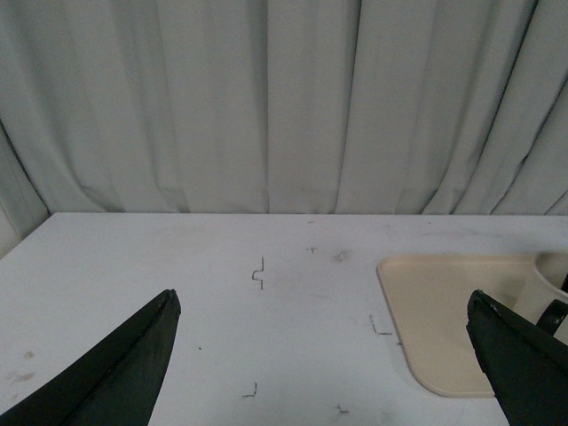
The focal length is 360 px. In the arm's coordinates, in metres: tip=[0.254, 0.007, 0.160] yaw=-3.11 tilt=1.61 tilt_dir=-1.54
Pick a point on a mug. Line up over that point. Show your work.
Mug: at (556, 270)
Spot straight below the gripper: below the image
Gap right in the image ≈ 0.311 m
Gap up in the image ≈ 0.248 m
Image right, in the arm's axes = (cos(yaw), sin(yaw)) = (cos(-3.11), sin(-3.11)) = (-1.000, -0.032)
Image up, in the arm's axes = (-sin(yaw), cos(yaw)) = (0.032, -1.000)
Move = gap right × image right + gap up × image up = 0.311 × (-1.000, -0.032) + 0.248 × (0.032, -1.000) = (-0.303, -0.258) m
Target = tip + move = (0.254, 0.007) + (-0.303, -0.258) = (-0.049, -0.251) m
Distance to move = √((-0.303)² + (-0.258)²) = 0.398 m
Lined up to begin with (within 0.02 m)? 0.398 ≥ 0.02, so no
